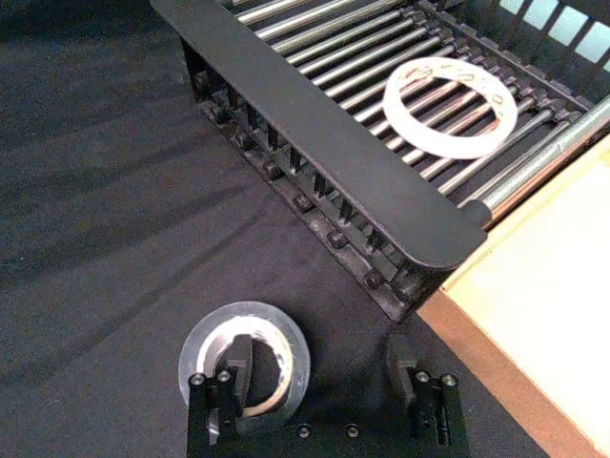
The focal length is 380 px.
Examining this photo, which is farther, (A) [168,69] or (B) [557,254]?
(A) [168,69]

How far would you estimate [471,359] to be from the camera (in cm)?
18.9

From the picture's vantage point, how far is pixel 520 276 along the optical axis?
225 mm

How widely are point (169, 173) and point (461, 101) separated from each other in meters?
0.22

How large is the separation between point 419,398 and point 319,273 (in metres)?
0.09

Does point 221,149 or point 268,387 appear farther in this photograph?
point 221,149

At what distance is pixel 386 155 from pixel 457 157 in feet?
0.39

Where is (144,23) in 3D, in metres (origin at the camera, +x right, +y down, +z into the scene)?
(-0.147, -0.191, 0.336)

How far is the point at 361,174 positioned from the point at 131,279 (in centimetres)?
14.6

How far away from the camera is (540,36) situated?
0.917ft

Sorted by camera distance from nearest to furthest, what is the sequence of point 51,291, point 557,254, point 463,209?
point 463,209 < point 51,291 < point 557,254

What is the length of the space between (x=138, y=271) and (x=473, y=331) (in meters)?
0.18

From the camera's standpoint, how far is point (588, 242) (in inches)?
9.43

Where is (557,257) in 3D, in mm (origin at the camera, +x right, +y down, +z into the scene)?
(156, 14, 233)

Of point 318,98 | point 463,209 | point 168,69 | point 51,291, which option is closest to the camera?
point 463,209

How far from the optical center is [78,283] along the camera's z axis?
0.21 meters

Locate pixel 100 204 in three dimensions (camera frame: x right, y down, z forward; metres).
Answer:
(-0.132, -0.019, 0.237)

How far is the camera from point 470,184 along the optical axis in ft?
0.82

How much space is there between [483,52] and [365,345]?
10.69 inches

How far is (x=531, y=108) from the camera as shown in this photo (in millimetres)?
295

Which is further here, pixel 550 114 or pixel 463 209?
pixel 550 114

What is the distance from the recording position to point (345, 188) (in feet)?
0.47

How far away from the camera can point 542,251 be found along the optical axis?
0.769ft
